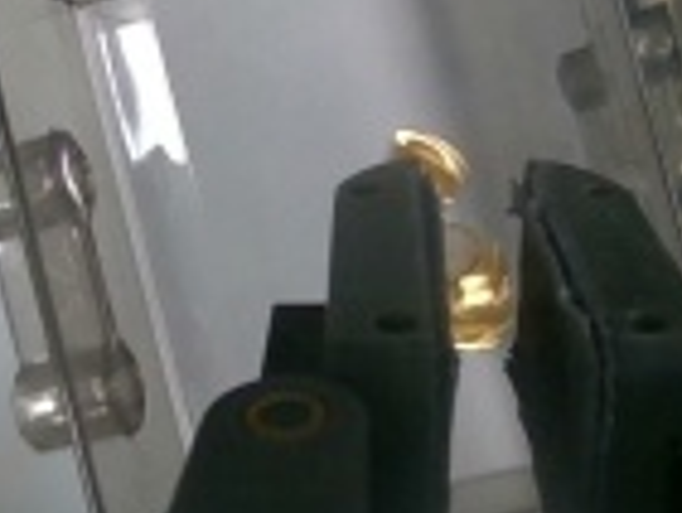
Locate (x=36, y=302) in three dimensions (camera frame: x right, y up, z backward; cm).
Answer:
(-3.5, -0.5, -12.3)

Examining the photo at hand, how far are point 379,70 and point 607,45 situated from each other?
4.3cm

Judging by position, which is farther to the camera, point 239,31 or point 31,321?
point 239,31

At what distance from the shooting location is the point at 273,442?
0.219ft

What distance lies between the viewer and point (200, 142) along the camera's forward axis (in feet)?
0.665

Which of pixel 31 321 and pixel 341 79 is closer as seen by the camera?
pixel 31 321

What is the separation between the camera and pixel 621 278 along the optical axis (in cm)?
8.2

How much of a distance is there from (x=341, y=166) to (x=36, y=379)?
90mm

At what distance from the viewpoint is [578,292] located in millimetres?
81

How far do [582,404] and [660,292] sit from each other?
0.037ft

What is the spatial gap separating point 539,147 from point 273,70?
2.07 inches

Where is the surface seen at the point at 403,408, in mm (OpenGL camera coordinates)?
(4, -11, -75)

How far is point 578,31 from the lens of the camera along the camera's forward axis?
19.3 centimetres

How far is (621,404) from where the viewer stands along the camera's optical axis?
0.237 ft

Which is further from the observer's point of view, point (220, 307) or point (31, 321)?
point (220, 307)

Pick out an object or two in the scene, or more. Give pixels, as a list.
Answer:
- clear drawer handle [45, 297]

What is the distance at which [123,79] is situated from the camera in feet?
0.670

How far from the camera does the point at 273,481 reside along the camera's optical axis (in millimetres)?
63
